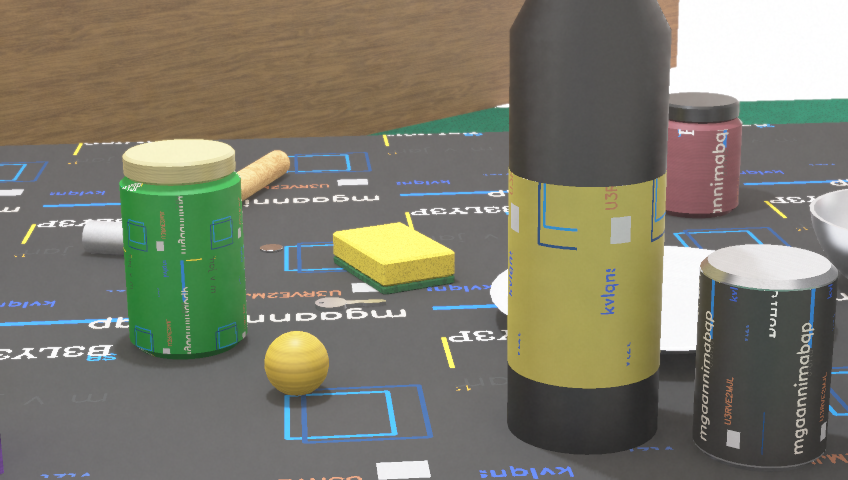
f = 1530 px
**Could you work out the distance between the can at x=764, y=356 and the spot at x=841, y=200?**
0.400 m

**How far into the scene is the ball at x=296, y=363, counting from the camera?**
0.923 m

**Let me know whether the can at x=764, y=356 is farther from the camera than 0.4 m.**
yep

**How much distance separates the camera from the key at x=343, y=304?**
1.101 m

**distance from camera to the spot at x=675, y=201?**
1.323 m

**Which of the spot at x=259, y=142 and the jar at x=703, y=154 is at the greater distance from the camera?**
the spot at x=259, y=142

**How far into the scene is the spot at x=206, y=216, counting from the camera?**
0.980 m

